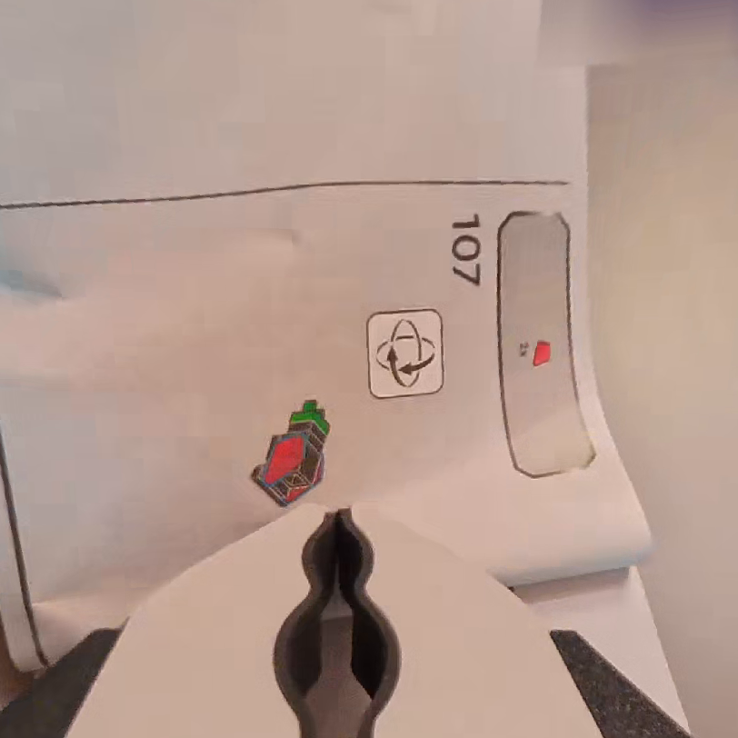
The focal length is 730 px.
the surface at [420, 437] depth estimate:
5.9 inches.
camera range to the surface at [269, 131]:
5.7 inches.
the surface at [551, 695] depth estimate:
3.1 inches.
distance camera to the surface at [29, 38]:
5.2 inches.
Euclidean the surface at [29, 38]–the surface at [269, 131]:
1.6 inches.
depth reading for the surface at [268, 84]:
5.7 inches.
